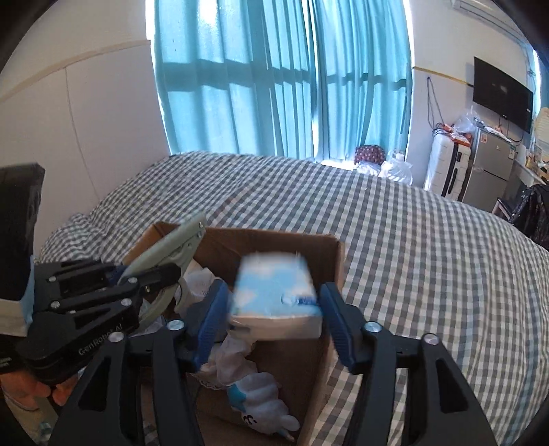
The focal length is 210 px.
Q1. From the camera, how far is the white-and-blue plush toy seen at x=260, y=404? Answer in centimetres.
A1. approximately 13.2 cm

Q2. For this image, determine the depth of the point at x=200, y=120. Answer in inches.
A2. approximately 33.8 in

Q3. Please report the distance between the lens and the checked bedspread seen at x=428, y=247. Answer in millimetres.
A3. approximately 258 mm

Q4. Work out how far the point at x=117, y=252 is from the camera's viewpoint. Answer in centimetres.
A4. approximately 34.5 cm

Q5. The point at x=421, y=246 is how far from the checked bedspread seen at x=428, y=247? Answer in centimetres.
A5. approximately 1.3 cm

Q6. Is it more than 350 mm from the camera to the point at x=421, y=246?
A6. no

